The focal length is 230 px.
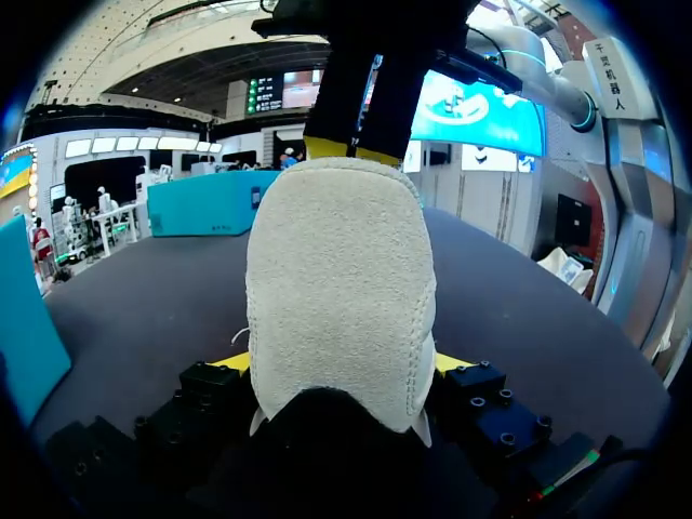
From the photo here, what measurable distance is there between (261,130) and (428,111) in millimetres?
5442

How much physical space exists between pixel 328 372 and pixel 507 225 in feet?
12.943

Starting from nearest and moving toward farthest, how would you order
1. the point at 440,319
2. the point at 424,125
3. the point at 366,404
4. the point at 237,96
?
the point at 366,404 → the point at 440,319 → the point at 424,125 → the point at 237,96

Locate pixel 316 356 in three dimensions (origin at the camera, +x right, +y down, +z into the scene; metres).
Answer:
(-0.008, 0.027, 0.063)

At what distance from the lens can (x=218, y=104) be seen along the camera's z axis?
466.3 cm

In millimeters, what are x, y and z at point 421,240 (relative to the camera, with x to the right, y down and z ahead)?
(24, -8, 68)

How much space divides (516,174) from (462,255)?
11.766 feet

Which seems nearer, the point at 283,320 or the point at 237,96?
the point at 283,320

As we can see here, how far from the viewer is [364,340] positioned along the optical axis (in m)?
0.063

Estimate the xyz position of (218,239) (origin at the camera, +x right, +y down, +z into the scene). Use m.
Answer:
(-0.263, -0.054, 0.429)

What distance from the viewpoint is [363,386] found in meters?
0.062

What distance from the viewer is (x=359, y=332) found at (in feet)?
0.208

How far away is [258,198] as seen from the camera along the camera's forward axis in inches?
21.10

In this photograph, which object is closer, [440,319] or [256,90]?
[440,319]

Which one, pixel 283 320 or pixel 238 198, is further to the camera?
pixel 238 198

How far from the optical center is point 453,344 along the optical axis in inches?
6.50

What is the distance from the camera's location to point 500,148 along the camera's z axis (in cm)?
105.5

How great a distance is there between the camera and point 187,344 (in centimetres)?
14.7

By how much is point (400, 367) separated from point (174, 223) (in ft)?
1.937

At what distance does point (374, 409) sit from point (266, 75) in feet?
22.212

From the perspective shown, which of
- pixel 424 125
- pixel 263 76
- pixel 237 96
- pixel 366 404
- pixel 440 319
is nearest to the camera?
pixel 366 404

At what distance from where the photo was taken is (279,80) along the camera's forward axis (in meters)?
4.247

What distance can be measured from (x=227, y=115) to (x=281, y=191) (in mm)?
7236
